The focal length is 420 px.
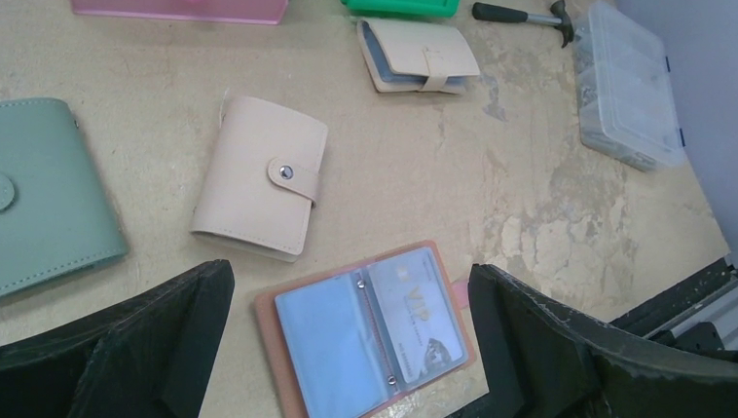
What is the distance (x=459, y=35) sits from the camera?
1.363 feet

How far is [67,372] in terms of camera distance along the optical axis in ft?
0.224

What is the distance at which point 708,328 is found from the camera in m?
0.487

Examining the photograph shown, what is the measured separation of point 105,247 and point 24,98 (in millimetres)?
100

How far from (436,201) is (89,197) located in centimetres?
26.3

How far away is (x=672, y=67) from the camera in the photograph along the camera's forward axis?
0.641 metres

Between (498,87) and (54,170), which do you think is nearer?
(54,170)

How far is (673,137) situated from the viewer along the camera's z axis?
513 millimetres

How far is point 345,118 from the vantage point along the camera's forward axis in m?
0.362

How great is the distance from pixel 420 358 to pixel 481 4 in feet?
1.286

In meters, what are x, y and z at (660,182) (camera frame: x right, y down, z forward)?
(0.390, -0.035, 0.554)

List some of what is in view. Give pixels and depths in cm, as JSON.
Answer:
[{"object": "desk", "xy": [497, 180], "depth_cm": 42.1}, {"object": "pale card", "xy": [417, 322], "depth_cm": 32.0}, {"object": "card holder", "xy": [322, 357], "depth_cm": 28.5}]

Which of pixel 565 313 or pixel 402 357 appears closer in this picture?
pixel 565 313

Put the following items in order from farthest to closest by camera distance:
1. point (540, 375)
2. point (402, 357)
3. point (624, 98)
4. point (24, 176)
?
point (624, 98)
point (402, 357)
point (24, 176)
point (540, 375)

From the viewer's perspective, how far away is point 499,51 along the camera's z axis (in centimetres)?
48.4

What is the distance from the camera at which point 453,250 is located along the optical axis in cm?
37.3

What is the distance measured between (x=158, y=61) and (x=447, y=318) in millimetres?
291

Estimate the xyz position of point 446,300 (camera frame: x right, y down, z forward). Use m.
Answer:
(0.062, 0.073, 0.338)
